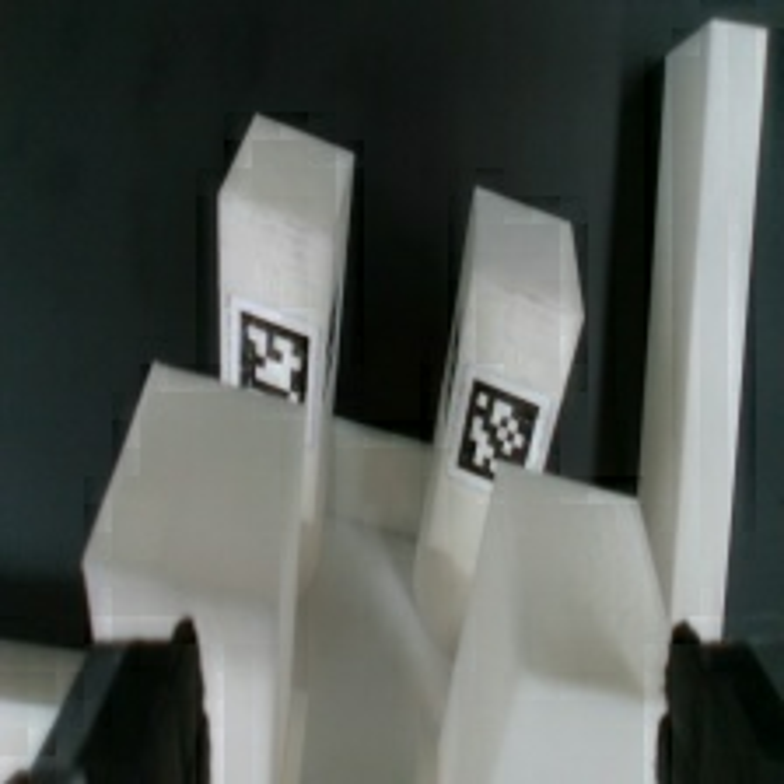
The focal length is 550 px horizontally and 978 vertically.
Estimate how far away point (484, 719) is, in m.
0.110
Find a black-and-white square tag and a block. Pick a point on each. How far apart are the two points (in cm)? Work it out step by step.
Black-and-white square tag: pixel (498, 425), depth: about 16.3 cm
Block: pixel (519, 313), depth: about 14.9 cm
Gap across the image: about 1.8 cm
Depth gap = 16.3 - 14.9 = 1.4 cm
Distance = sqrt(gap across the image^2 + depth gap^2) = sqrt(1.8^2 + 1.4^2) = 2.3 cm
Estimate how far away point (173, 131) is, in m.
0.209
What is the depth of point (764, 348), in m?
0.226
